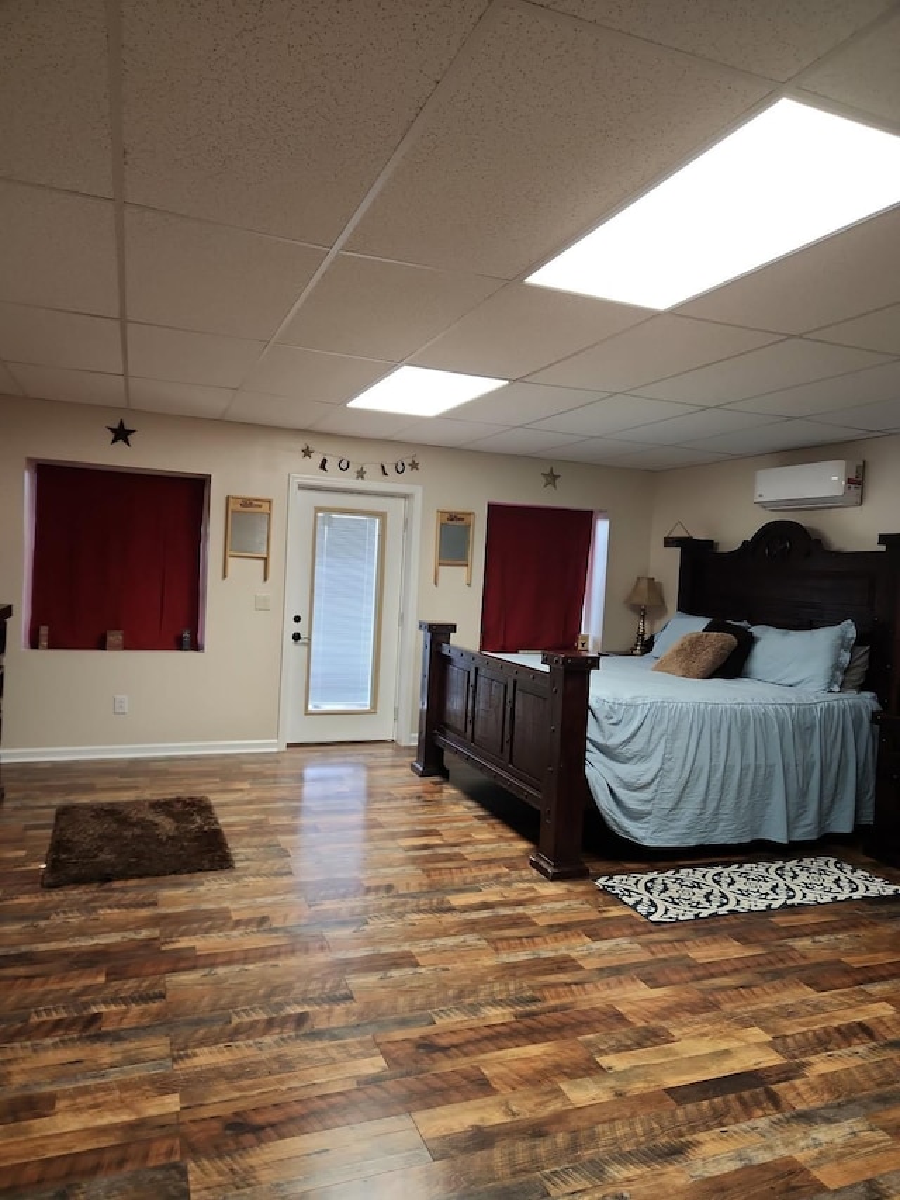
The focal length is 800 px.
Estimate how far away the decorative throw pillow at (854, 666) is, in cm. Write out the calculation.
Opposite edges: (863, 645), (851, 692)
Real size ≈ 29.0 cm
Apparent size = √((863 − 851)² + (692 − 645)²) = 49 px
Distance = focal length × real size ÷ apparent size = 800 × 29.0 ÷ 49 = 473.5 cm
